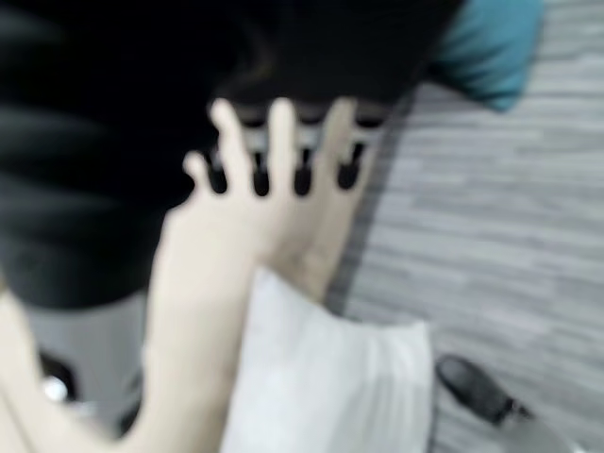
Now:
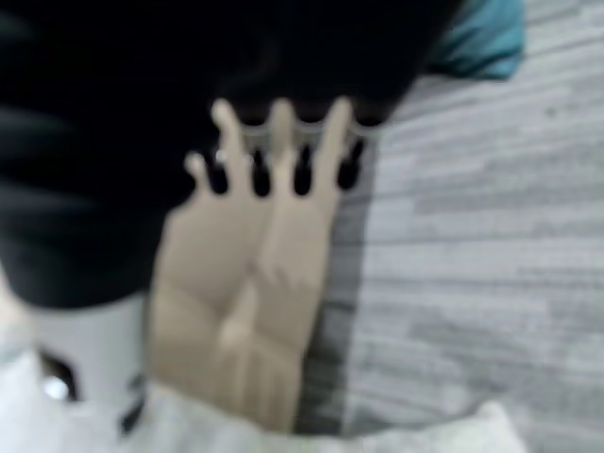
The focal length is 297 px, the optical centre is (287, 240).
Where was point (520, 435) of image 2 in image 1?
[429, 337]
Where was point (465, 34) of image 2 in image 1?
[479, 71]
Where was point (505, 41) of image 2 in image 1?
[508, 82]
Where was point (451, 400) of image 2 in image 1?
[401, 318]
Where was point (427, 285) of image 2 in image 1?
[404, 256]
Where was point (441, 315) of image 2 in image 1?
[407, 274]
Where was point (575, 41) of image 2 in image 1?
[562, 89]
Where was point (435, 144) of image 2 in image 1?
[436, 156]
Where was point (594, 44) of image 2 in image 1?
[573, 97]
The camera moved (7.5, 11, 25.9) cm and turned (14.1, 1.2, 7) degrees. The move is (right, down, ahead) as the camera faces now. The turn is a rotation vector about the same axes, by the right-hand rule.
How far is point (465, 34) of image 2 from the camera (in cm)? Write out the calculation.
Same point in image 1: (479, 71)
Lens distortion: small
Without the rotation = (479, 71) rotated by (-14.1, -1.2, -7) degrees = (436, 140)
Shift in y = 140 - 34 = 106 px
Pixels from centre = 140 - 240 = -100 px
Depth = (focal length * move down - pixels from centre * move ahead) / shift = (297 * 11 - (-100) * 25.9) / 106 = (3267 - (-2590)) / 106 = 5857 / 106 = 55.3 cm
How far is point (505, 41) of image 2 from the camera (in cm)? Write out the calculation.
Same point in image 1: (508, 82)
Lens distortion: small
Without the rotation = (508, 82) rotated by (-14.1, -1.2, -7) degrees = (463, 146)
Shift in y = 146 - 41 = 105 px
Pixels from centre = 146 - 240 = -94 px
Depth = (focal length * move down - pixels from centre * move ahead) / shift = (297 * 11 - (-94) * 25.9) / 105 = (3267 - (-2434.6)) / 105 = 5701.6 / 105 = 54.3 cm
